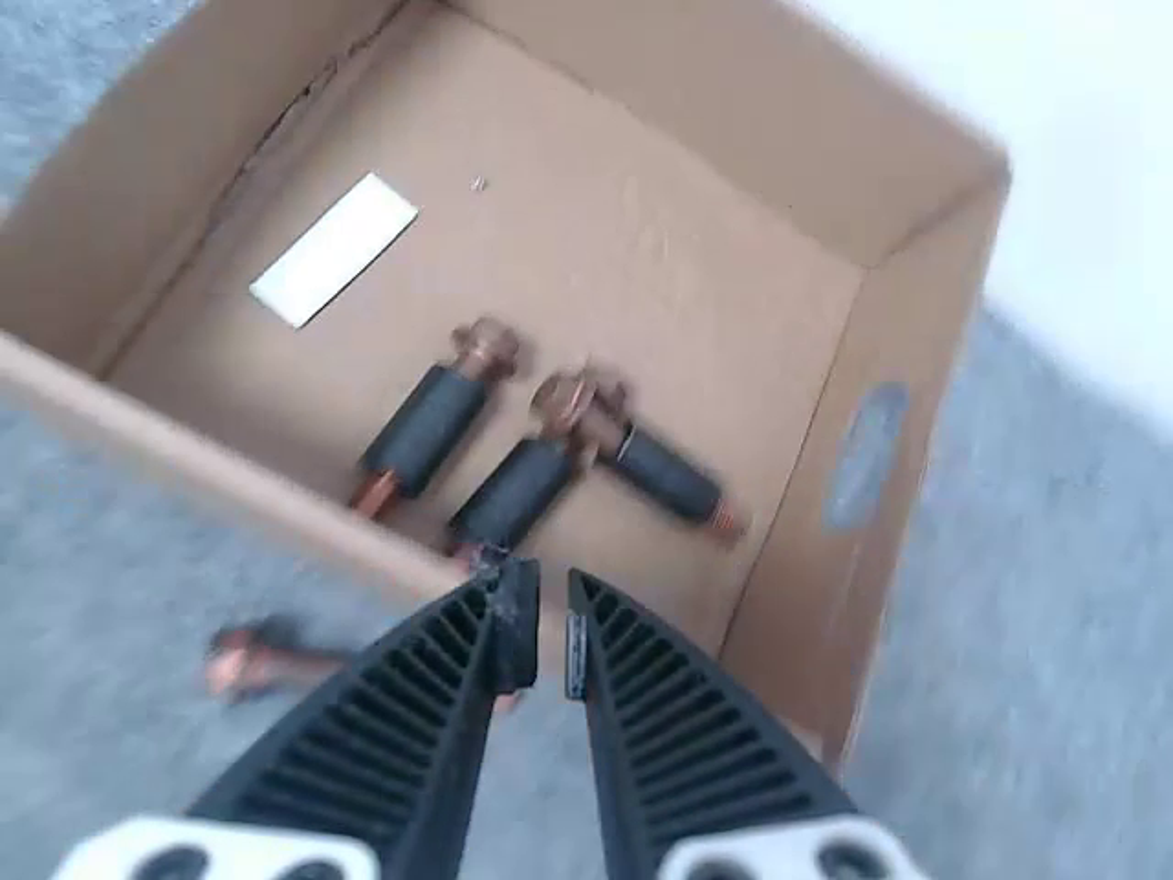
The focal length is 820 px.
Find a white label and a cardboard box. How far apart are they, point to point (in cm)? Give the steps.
White label: pixel (369, 219), depth ≈ 23.8 cm
Cardboard box: pixel (723, 211), depth ≈ 28.1 cm
Difference across the image ≈ 10.9 cm
Depth difference = 28.1 − 23.8 = 4.3 cm
Distance = √(difference across the image² + depth difference²) = √(10.9² + 4.3²) = 11.7 cm
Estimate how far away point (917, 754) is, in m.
0.255
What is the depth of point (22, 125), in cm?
21.8
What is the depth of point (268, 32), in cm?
20.5
